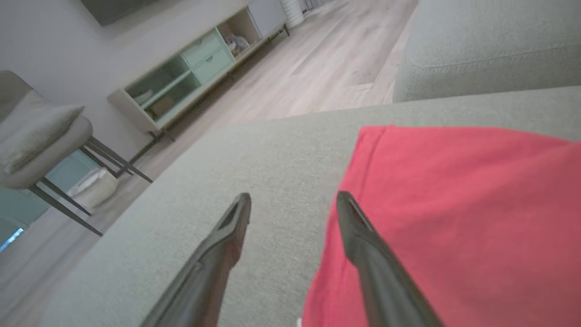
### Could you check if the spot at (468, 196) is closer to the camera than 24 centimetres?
yes

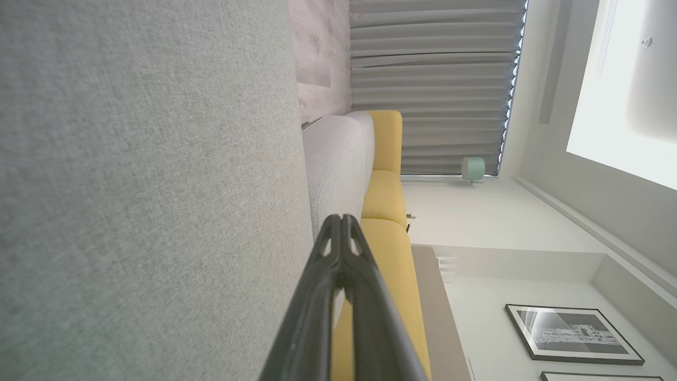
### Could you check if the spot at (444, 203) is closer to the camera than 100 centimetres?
no

